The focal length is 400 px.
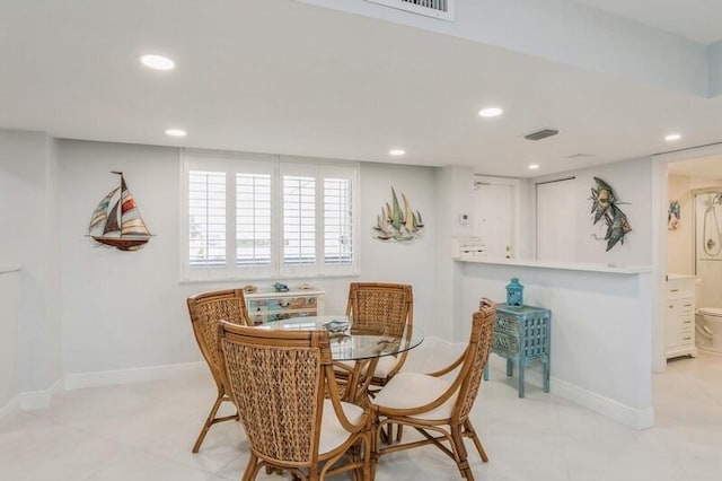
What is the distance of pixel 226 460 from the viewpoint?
2.43 meters

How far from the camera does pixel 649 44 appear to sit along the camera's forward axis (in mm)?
2176

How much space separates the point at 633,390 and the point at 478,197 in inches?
120

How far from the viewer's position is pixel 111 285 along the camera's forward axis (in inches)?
147

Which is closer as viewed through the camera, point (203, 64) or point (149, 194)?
point (203, 64)

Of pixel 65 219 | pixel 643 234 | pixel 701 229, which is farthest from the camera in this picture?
pixel 701 229

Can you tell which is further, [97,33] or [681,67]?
[681,67]

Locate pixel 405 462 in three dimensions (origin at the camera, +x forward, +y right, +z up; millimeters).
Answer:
(2416, 268, -1335)

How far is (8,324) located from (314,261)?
260 cm

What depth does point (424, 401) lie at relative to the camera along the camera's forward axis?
7.20 ft

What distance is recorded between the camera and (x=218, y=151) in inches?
158

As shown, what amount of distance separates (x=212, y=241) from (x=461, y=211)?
2.80 meters

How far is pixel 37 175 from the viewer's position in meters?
3.22

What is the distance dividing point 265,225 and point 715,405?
4.20m

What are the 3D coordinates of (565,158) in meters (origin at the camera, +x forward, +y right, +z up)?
(4.35, 2.22, 0.89)

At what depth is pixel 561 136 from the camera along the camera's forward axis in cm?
338

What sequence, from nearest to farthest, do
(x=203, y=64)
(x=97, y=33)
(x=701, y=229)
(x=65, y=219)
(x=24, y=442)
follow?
(x=97, y=33)
(x=203, y=64)
(x=24, y=442)
(x=65, y=219)
(x=701, y=229)

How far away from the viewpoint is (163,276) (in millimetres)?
3873

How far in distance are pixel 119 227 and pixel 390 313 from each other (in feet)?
8.63

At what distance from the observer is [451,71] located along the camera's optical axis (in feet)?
6.72

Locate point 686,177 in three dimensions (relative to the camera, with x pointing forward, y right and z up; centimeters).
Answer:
(523, 424, 82)

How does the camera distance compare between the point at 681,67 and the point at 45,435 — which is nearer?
the point at 681,67

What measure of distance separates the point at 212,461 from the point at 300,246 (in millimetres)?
2314
